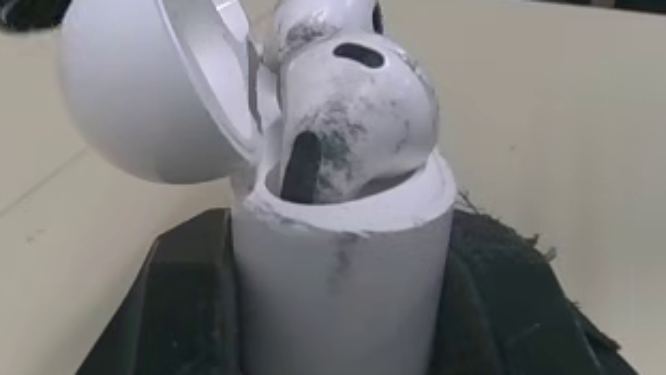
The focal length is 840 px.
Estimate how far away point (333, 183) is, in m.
0.072
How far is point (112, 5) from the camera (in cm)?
7.9
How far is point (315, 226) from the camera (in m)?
0.069
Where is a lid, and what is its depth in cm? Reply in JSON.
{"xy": [159, 52], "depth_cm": 7.8}
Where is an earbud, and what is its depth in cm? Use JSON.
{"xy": [358, 106], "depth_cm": 7.1}
